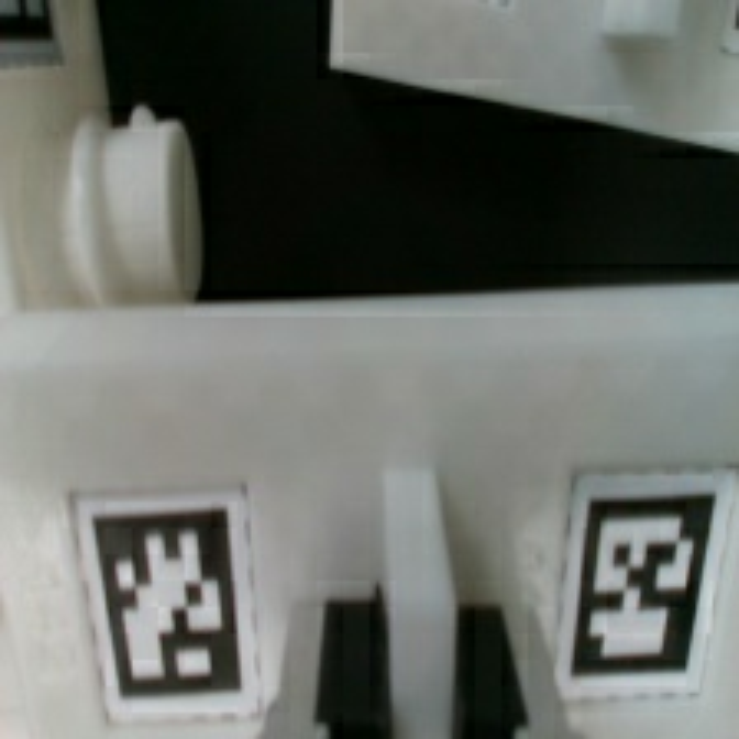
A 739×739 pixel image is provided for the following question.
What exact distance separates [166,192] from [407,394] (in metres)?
0.05

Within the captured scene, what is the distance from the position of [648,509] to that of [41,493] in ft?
0.27

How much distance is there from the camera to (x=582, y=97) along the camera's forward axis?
0.379 feet

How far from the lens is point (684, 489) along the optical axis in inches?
2.82

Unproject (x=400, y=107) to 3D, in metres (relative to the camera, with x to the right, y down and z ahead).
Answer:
(0.006, -0.035, 0.127)

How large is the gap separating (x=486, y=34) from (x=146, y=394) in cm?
8.2

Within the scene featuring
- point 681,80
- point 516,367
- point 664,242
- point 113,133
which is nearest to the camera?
point 516,367

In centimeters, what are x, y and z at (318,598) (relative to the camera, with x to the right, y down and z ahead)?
(-0.8, 1.9, 7.4)

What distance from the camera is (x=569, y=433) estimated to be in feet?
0.23

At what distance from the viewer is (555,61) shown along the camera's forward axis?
11.4cm

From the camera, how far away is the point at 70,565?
0.237ft

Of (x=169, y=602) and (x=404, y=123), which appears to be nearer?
(x=169, y=602)

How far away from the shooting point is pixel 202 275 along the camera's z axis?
133mm

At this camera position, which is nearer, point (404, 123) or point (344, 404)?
point (344, 404)

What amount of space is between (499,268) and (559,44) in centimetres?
3.4

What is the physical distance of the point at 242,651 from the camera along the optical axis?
0.08m

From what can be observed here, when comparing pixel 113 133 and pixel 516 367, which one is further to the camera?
pixel 113 133

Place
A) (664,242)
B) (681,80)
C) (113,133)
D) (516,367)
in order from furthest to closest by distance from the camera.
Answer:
(664,242), (681,80), (113,133), (516,367)

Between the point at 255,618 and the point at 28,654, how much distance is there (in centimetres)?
3.3

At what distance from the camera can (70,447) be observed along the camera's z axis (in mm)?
68

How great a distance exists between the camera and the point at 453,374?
6.7 centimetres

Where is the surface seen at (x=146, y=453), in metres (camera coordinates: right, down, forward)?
(-0.030, 0.007, 0.069)

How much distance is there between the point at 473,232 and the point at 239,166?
2.34 inches
